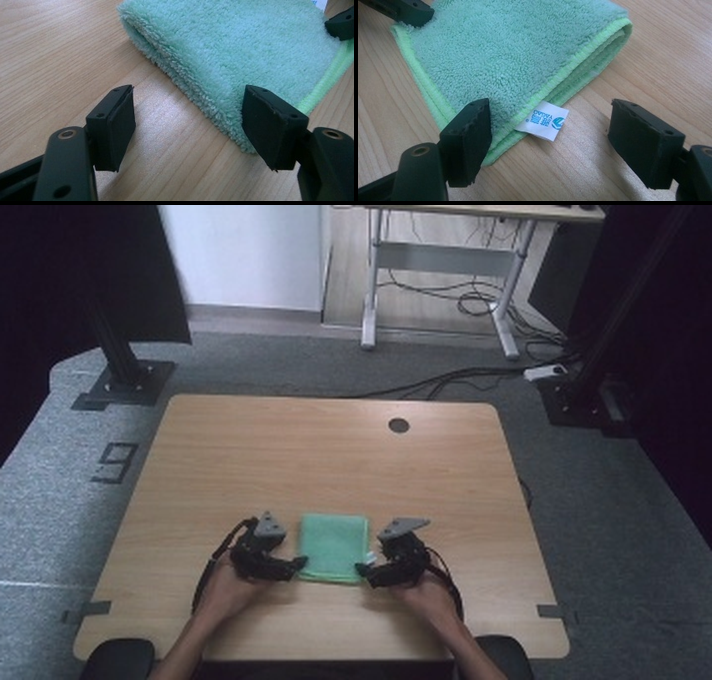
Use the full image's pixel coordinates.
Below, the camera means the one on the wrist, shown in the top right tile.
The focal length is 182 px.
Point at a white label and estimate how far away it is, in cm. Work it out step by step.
Position in the image: (544, 120)
Edge pixels: (536, 135), (548, 102)
Span in the image = √((548 - 536)² + (135 - 102)²) = 35 px
True span ≈ 1.7 cm
Depth = focal length · true span / span in the image = 182 · 1.7 / 35 = 8.8 cm
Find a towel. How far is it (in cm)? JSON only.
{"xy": [504, 55], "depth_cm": 9.9}
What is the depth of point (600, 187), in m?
0.094
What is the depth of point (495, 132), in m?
0.087
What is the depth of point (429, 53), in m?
0.112
